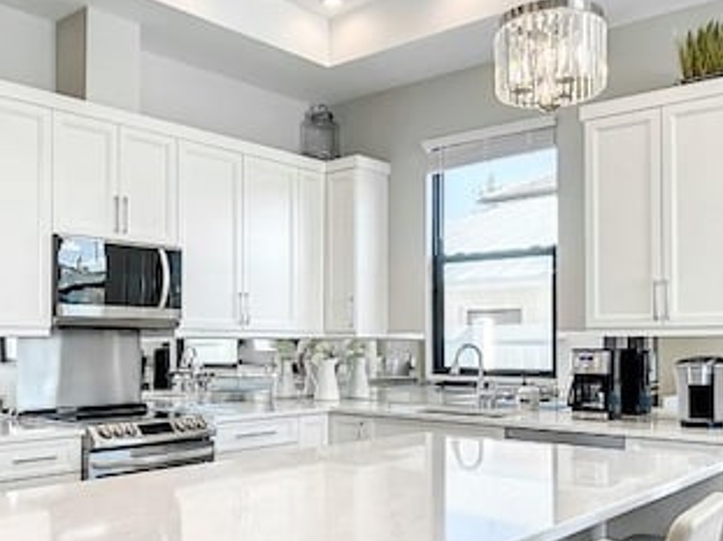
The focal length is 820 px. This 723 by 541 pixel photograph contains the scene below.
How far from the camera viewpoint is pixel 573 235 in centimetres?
471

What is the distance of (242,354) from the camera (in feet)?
16.5

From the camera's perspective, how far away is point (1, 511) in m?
1.59

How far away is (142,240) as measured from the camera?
414 centimetres

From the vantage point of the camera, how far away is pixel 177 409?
163 inches

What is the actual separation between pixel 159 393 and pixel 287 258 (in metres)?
1.16

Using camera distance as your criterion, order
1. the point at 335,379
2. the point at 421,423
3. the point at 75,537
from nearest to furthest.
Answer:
the point at 75,537 → the point at 421,423 → the point at 335,379

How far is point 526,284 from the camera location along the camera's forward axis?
4950mm

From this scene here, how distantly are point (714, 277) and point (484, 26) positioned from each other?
5.71 ft

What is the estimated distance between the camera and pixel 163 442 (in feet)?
12.0

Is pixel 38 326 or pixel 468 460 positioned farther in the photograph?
pixel 38 326

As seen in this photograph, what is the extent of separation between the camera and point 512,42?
270 cm

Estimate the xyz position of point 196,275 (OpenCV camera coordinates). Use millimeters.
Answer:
(-917, 29, 4449)

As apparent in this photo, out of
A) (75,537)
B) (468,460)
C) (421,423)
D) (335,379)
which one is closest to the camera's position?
(75,537)

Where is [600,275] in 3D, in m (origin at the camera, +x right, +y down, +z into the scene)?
(1.17, 0.03, 4.20)

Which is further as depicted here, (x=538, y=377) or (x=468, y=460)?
(x=538, y=377)

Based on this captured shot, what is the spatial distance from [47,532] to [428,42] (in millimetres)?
3846

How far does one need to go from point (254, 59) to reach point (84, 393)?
2230mm

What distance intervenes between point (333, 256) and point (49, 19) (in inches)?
86.3

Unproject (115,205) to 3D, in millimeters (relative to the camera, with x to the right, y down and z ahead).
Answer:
(-1242, -324, 4025)

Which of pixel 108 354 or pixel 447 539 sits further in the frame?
pixel 108 354

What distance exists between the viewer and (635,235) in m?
4.10

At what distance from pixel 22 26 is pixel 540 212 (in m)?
3.03
